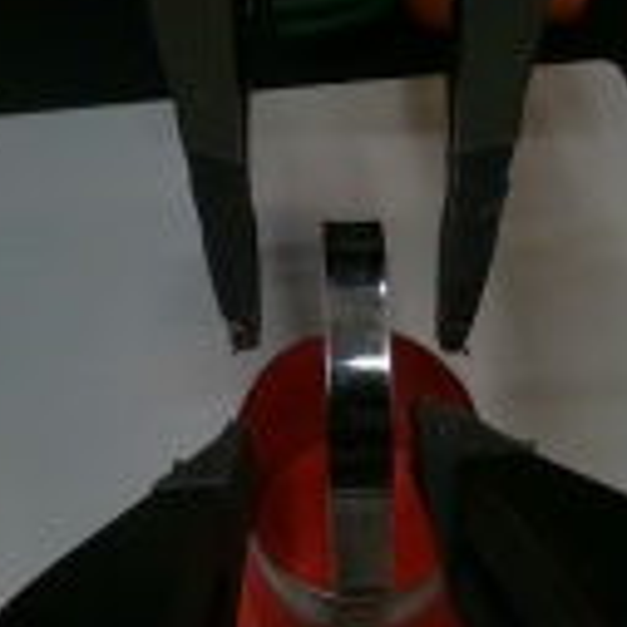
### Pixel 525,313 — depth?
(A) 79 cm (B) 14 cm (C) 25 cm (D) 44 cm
(C)

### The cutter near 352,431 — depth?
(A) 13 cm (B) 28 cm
(A)

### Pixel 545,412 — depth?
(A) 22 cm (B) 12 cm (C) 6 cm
(A)

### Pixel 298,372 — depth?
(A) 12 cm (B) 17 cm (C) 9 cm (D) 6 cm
(B)

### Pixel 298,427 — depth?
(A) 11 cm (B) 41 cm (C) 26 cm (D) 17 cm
(D)

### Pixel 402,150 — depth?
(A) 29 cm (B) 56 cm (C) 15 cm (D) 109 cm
(A)

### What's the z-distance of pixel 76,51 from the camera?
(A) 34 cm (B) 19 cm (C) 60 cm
(A)

